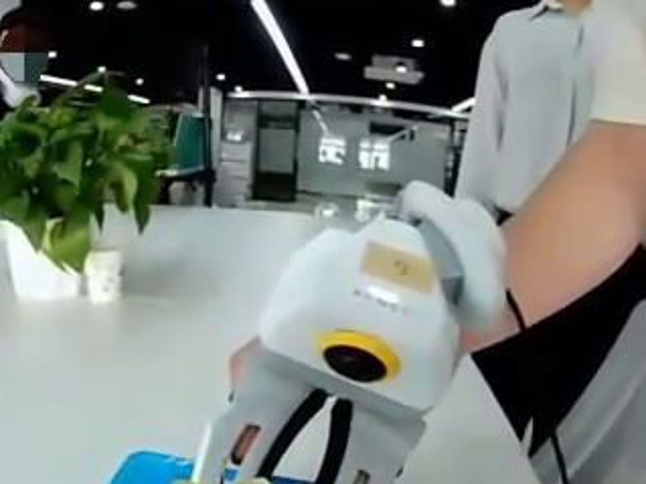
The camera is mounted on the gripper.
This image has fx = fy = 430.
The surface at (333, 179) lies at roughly 508.1 cm from the camera.
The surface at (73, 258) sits 47.7 cm from the camera.
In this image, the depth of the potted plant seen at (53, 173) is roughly 45.2 cm.
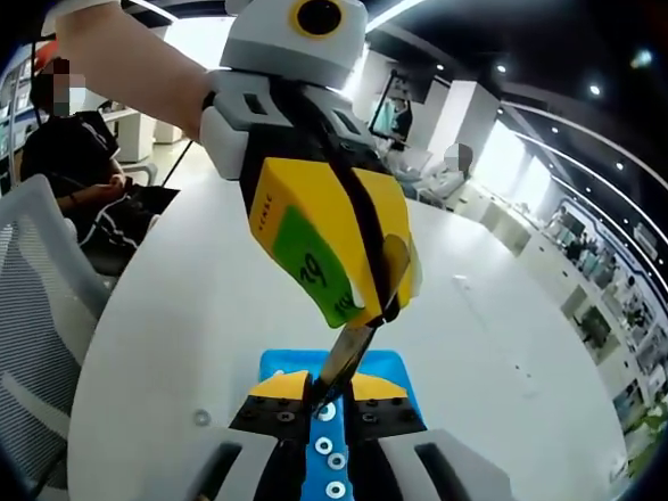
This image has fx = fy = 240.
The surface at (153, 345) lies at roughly 16.8 cm from the camera.
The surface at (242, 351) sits 20.4 cm from the camera.
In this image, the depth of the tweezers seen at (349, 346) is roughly 7.3 cm.
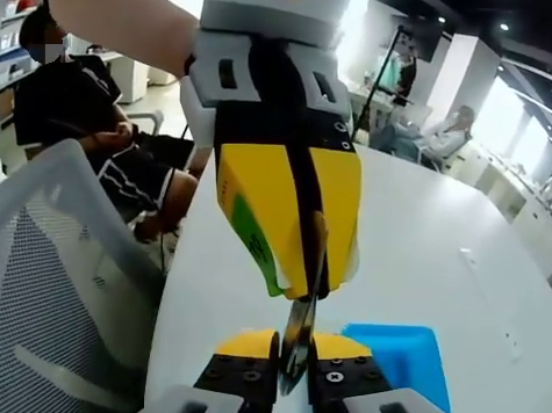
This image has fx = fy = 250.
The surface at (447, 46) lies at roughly 281.3 cm from the camera.
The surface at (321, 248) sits 6.4 cm from the camera.
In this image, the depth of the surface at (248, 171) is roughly 7.0 cm.
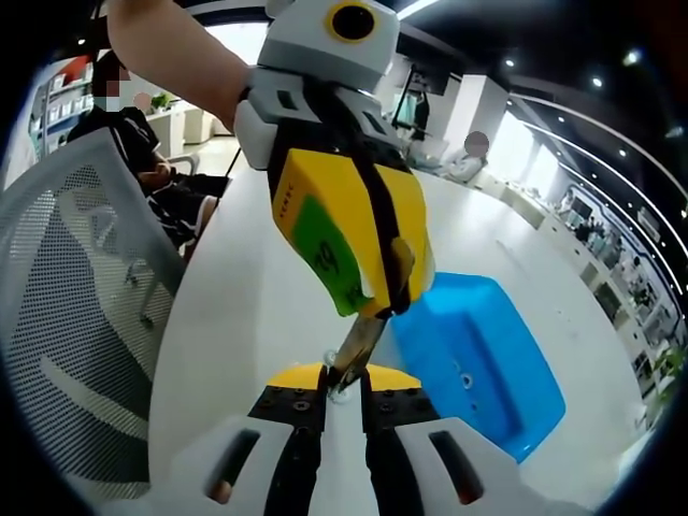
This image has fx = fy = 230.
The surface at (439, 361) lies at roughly 12.7 cm from the camera.
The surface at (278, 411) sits 6.6 cm from the camera.
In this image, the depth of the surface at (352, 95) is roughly 10.3 cm.
